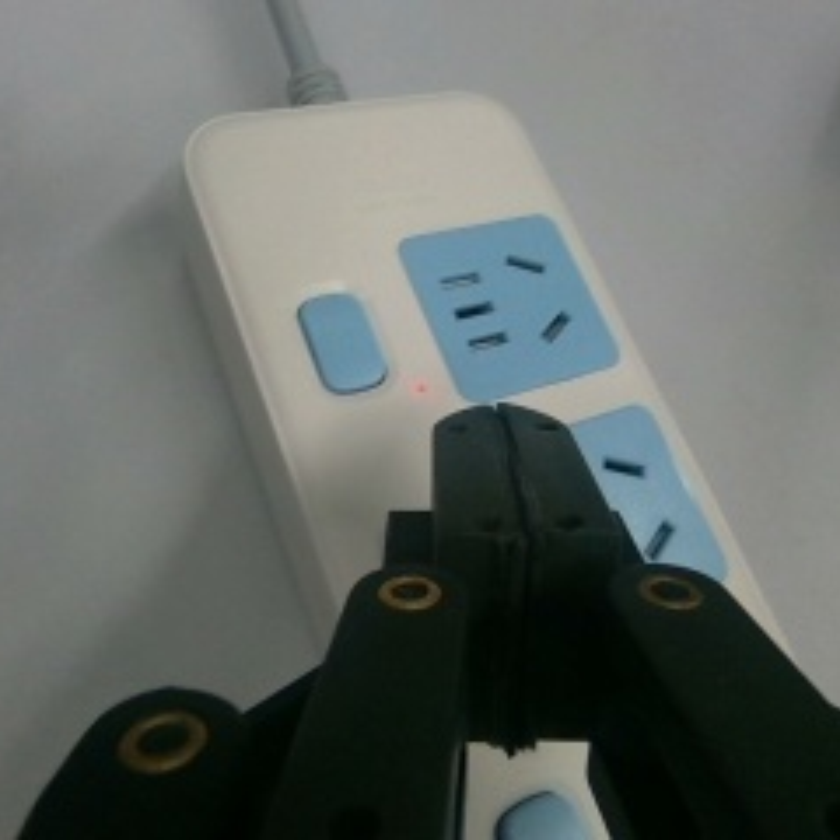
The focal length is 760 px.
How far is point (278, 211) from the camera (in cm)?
13.5
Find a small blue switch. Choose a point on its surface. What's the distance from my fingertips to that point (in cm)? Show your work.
Where the fingertips would meet: at (488, 470), depth: about 11.4 cm
Small blue switch: at (348, 358), depth: about 12.7 cm
Ahead = object depth - fingertip depth = 12.7 - 11.4 = 1.3 cm
Right of the fingertips: about -2.2 cm
Down from the fingertips: about -1.8 cm
Total distance = sqrt(ahead^2 + right^2 + down^2) = sqrt(1.3^2 + (-2.2)^2 + (-1.8)^2) = 3.1 cm
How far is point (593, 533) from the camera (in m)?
0.08
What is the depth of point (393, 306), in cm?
13.3
